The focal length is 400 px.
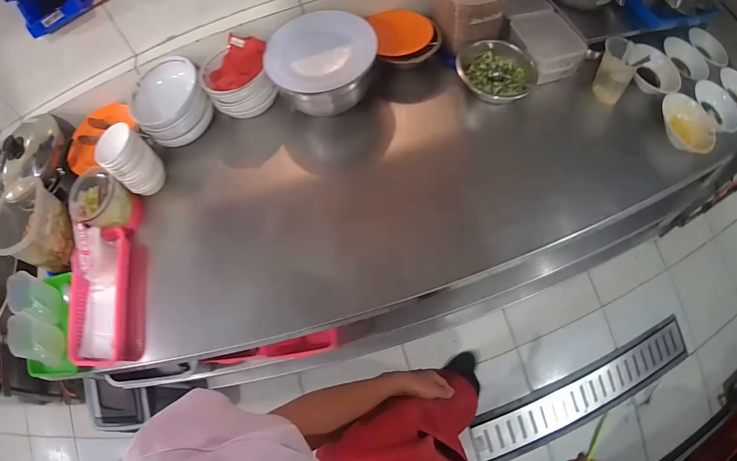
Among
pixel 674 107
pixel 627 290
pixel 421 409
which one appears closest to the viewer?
pixel 421 409

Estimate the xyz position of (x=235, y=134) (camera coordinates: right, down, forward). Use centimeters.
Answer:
(-29.5, -21.3, 84.2)

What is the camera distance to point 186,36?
29.17 inches

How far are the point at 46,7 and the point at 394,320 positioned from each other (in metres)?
1.053

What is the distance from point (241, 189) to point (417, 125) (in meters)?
0.379

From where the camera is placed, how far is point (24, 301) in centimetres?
60.3

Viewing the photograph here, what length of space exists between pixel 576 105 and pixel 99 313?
3.733 feet

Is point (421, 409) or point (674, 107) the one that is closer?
point (421, 409)

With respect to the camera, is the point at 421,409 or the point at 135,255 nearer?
the point at 421,409

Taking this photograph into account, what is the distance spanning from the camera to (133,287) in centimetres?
71.3

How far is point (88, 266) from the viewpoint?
2.075 feet

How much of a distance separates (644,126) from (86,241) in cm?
120.4

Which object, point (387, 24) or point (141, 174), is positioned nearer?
point (141, 174)

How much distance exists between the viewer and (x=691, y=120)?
0.661 metres

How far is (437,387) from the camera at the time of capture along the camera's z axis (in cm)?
64.4

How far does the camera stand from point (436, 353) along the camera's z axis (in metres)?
1.425

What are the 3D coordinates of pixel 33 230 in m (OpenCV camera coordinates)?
(-0.627, 0.017, 0.563)

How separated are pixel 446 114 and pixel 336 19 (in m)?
0.302

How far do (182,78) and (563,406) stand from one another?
1.596 meters

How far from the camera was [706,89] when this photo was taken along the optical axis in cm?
70.6

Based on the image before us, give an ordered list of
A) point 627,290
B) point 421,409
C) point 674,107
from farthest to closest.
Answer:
point 627,290
point 674,107
point 421,409

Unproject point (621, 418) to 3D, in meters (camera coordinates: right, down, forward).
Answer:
(1.002, 0.760, 1.220)

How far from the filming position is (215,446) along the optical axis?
186mm
